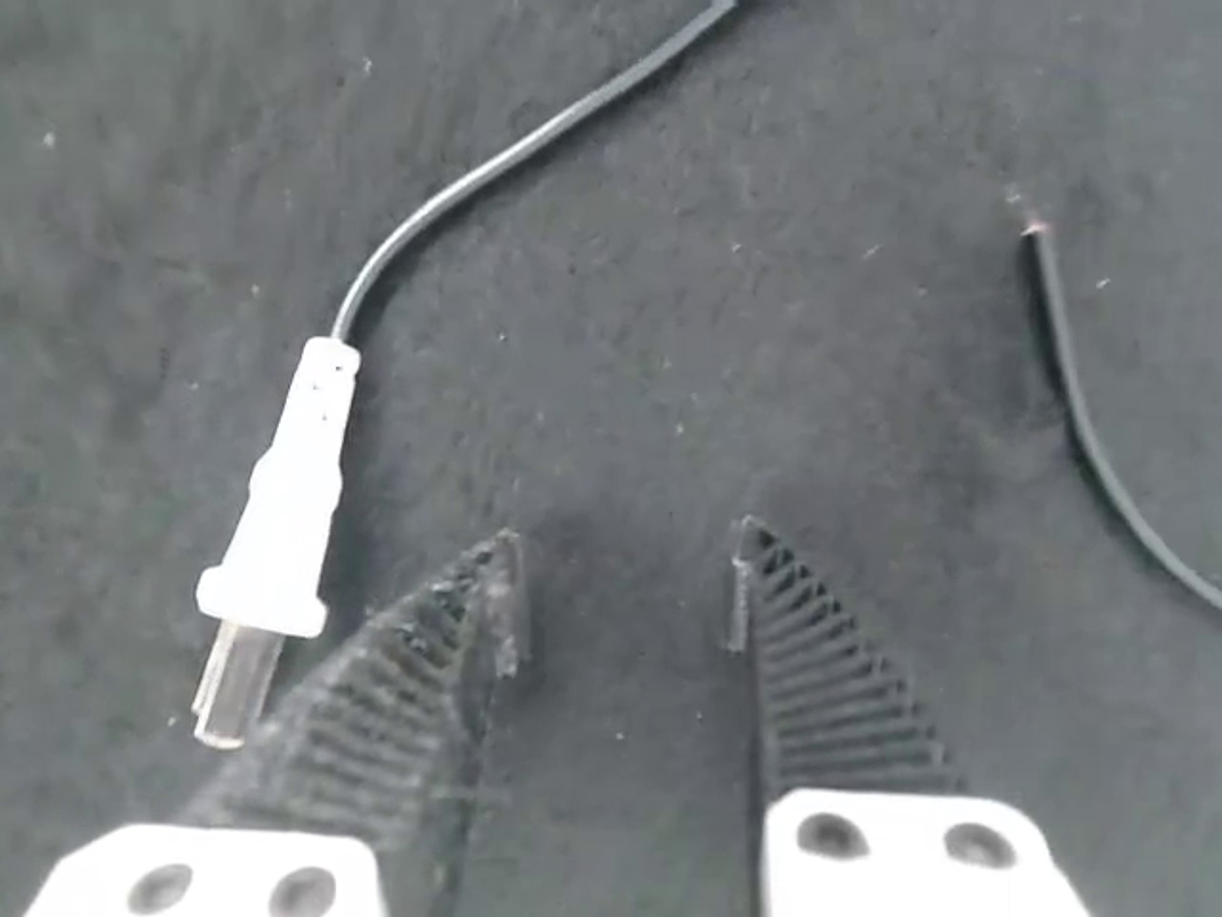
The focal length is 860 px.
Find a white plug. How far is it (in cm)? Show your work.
Pixel: (264, 581)
Edge pixels: (258, 627), (290, 385)
Size in pixels = √((290 − 258)² + (627 − 385)²) = 244 px
Physical size ≈ 3.3 cm
Depth = focal length × physical size / size in pixels = 860 × 3.3 / 244 = 11.6 cm
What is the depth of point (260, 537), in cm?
11.4
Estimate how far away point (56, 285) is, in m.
0.115
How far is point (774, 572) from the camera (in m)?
0.114
